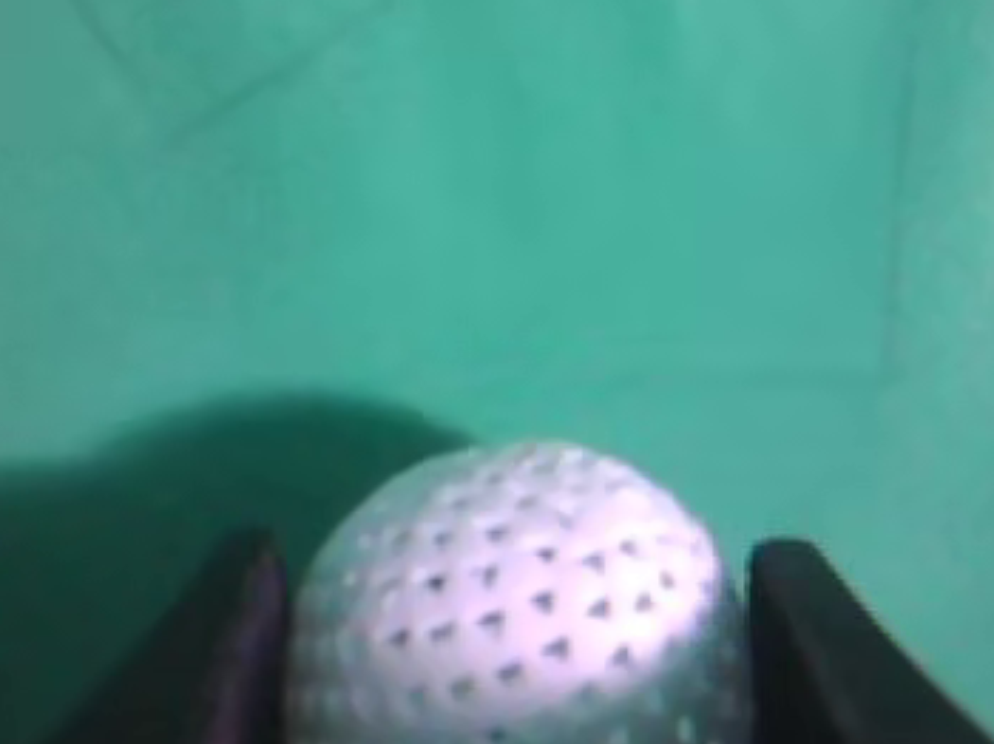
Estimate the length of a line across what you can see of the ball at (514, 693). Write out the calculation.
Physical size ≈ 3.4 cm
Edges: (289, 716), (747, 670)
Size in pixels = sqrt((747 - 289)^2 + (716 - 670)^2) = 460 px
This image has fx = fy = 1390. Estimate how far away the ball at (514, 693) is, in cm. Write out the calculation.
Depth = focal length * physical size / size in pixels = 1390 * 3.4 / 460 = 10.3 cm
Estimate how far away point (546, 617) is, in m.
0.103
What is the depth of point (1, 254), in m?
0.145
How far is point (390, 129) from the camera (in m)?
0.142
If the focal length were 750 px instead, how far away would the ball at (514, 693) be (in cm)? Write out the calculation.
Depth = focal length * physical size / size in pixels = 750 * 3.4 / 460 = 5.5 cm
